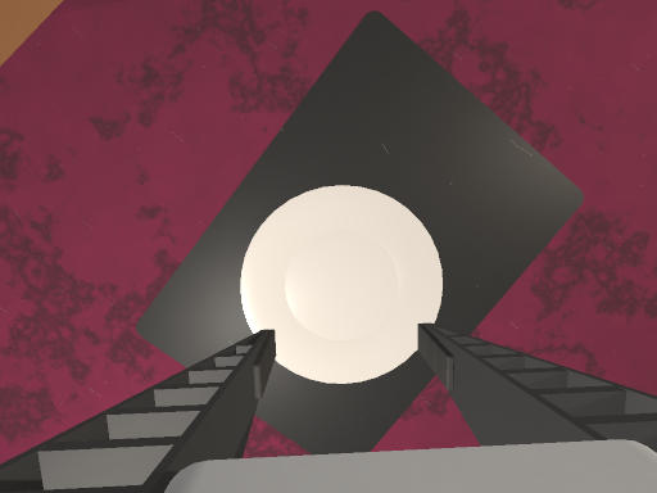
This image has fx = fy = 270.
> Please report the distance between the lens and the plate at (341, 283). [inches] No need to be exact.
Around 15 in
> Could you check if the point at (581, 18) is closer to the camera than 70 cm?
Yes
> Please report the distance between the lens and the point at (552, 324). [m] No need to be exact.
Around 0.39 m
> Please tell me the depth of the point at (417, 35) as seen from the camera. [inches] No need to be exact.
Around 14 in
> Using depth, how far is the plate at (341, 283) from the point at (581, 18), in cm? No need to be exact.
Around 46 cm
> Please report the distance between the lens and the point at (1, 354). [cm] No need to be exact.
Around 38 cm
